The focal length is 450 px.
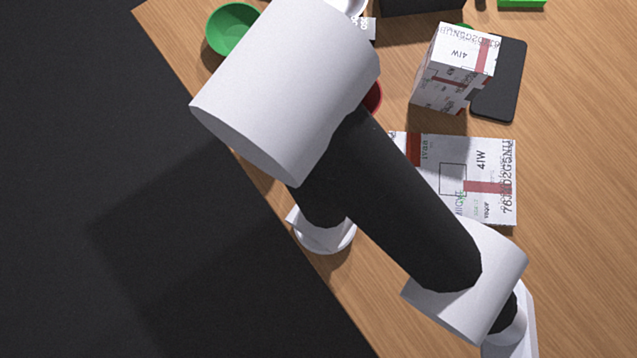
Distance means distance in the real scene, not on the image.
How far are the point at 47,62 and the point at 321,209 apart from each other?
1.406 metres

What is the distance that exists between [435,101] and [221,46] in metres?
0.383

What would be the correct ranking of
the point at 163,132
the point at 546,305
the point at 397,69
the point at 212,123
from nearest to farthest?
the point at 212,123, the point at 546,305, the point at 397,69, the point at 163,132

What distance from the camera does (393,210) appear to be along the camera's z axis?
0.296 metres

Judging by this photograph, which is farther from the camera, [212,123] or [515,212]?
[515,212]

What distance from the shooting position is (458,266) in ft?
1.119

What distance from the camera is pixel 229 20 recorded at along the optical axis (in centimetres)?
81.0

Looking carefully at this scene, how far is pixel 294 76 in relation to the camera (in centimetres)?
22.9

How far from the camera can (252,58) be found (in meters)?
0.234

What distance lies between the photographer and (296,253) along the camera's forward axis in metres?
1.344

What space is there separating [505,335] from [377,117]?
1.432ft

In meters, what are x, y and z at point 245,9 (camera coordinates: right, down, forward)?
(-0.128, -0.298, 0.799)

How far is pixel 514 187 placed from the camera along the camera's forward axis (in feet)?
2.432

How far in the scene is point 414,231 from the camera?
0.310m

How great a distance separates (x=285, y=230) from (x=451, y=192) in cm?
70.6

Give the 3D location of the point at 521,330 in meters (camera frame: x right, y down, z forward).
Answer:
(0.203, 0.152, 0.454)

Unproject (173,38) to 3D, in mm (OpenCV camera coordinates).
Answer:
(-259, -252, 814)

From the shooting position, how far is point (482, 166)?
29.47 inches

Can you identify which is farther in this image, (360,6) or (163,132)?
(163,132)

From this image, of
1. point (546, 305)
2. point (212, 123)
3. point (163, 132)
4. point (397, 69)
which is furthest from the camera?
point (163, 132)

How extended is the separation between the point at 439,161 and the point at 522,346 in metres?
0.351

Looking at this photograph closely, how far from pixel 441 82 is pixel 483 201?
207mm

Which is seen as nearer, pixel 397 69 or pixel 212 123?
pixel 212 123
